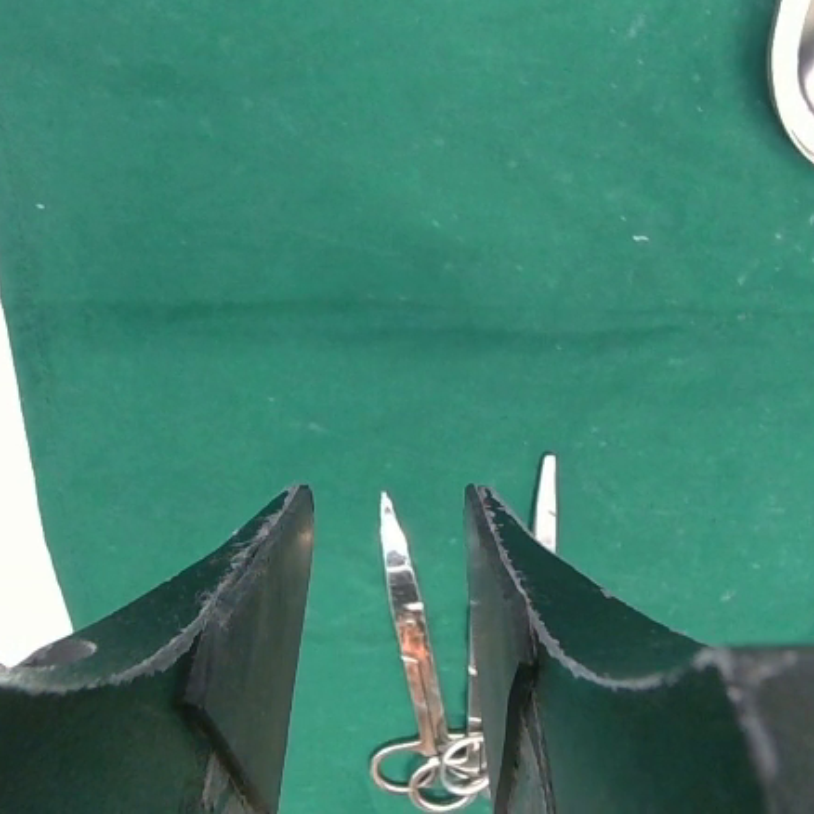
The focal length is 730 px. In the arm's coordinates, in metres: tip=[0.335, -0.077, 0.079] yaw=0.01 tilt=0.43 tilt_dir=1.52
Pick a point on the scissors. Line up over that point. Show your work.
Scissors: pixel (448, 777)
Going straight down, the gripper lands at: (392, 369)
Error right in the picture: about 0.020 m
Error up in the picture: about -0.172 m
Picture right, in the arm's axes = (cos(yaw), sin(yaw)) = (cos(0.01), sin(0.01)) = (1.000, 0.010)
Picture up, in the arm's axes = (-sin(yaw), cos(yaw)) = (-0.010, 1.000)
Move = error right * picture right + error up * picture up = 0.020 * (1.000, 0.010) + (-0.172) * (-0.010, 1.000) = (0.022, -0.172) m
Target = tip + move = (0.335, -0.077) + (0.022, -0.172) = (0.357, -0.249) m
Distance to move = sqrt(0.022^2 + (-0.172)^2) = 0.173 m
Already lined up (within 0.02 m)? 0.173 >= 0.02, so no
